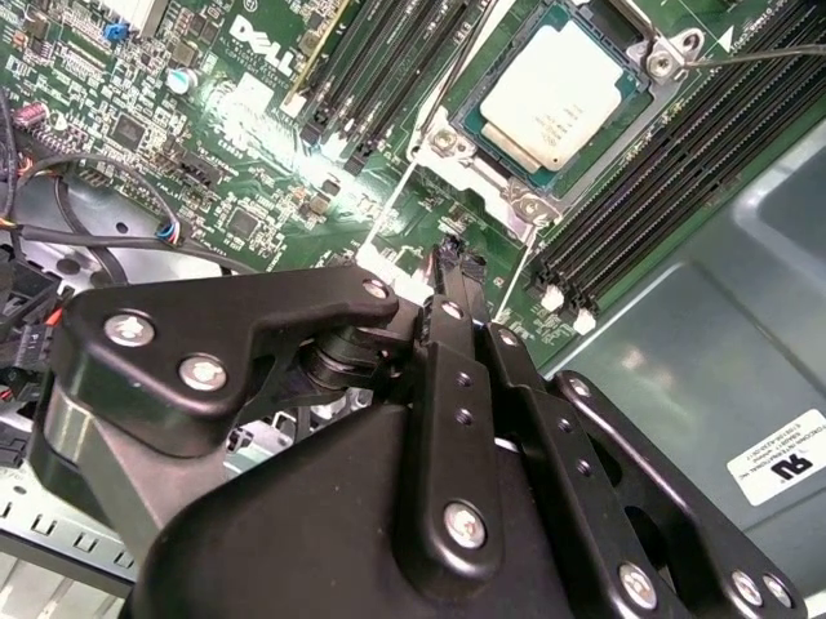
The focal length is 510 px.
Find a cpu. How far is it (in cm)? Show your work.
Pixel: (562, 97)
Edges: (512, 63), (596, 134)
Size in pixels = √((596 − 512)² + (134 − 63)²) = 110 px
Physical size ≈ 4.3 cm
Depth = focal length × physical size / size in pixels = 510 × 4.3 / 110 = 19.9 cm
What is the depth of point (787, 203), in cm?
19.9
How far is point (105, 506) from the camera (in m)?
0.067
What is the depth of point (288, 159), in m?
0.216
